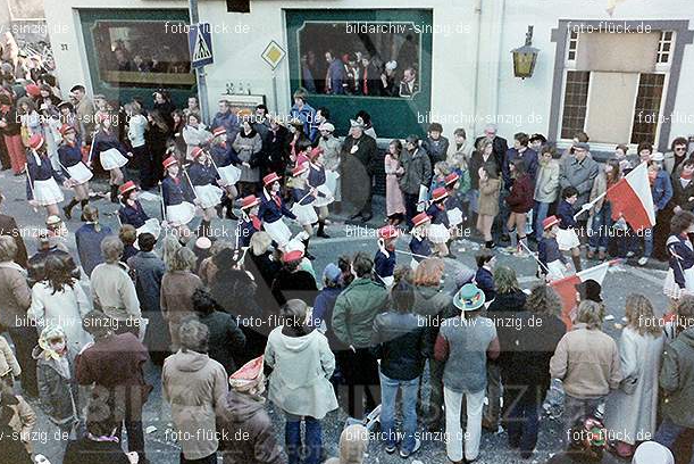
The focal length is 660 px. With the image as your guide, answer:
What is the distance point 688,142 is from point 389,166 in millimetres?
4612

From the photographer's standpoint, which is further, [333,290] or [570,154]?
[570,154]

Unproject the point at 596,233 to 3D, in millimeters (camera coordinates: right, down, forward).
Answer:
(3727, 27, 9951)

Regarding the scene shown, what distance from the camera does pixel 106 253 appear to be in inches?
245

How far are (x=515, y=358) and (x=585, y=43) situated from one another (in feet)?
23.3

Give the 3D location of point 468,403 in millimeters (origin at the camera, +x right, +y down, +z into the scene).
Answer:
(1037, 1460, 5643)

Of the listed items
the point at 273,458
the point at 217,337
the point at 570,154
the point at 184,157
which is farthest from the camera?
the point at 184,157

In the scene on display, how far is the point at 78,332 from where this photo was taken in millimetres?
6161

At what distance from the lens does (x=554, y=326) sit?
547cm

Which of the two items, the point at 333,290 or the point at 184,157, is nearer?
the point at 333,290

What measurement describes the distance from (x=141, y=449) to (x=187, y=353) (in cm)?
148

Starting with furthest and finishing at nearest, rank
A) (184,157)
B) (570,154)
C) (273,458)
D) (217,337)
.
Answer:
1. (184,157)
2. (570,154)
3. (217,337)
4. (273,458)

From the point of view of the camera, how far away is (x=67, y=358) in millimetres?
5873

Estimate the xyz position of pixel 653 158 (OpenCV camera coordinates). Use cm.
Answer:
(437, -104, 955)

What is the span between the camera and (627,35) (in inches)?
419

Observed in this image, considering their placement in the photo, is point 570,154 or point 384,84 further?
point 384,84

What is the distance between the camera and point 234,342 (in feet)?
19.0

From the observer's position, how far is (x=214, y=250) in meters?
6.60

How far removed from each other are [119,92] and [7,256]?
10640 millimetres

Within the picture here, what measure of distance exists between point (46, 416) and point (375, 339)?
3544 millimetres

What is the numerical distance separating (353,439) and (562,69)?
8769 mm

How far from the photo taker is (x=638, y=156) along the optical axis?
10.2m

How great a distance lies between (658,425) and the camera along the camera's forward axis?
18.8ft
